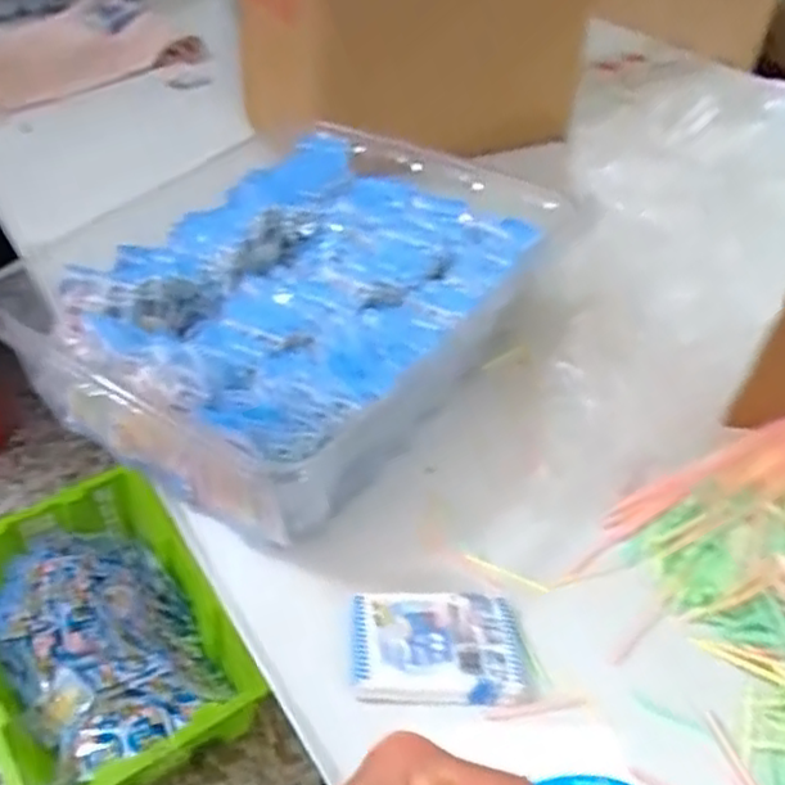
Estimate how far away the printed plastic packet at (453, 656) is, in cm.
53.3
